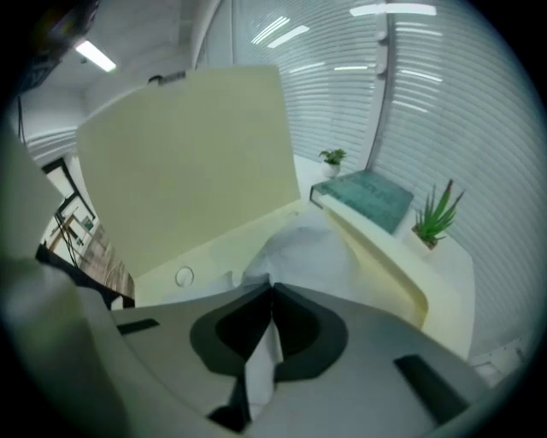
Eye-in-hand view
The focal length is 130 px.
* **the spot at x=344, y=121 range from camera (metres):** 0.340
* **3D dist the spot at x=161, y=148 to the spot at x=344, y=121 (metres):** 0.498
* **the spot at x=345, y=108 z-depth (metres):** 0.315
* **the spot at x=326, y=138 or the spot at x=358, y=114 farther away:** spot at x=326, y=138
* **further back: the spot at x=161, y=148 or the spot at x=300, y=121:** spot at x=300, y=121
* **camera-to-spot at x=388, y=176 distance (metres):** 0.288
